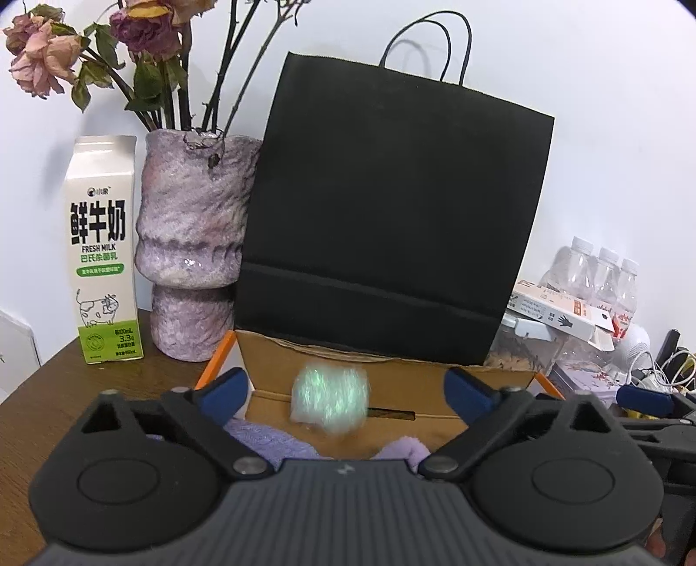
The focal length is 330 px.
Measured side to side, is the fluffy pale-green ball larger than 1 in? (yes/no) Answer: Yes
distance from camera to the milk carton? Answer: Approx. 9.5 in
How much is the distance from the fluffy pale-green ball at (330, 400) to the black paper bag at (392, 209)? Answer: Approx. 6.7 in
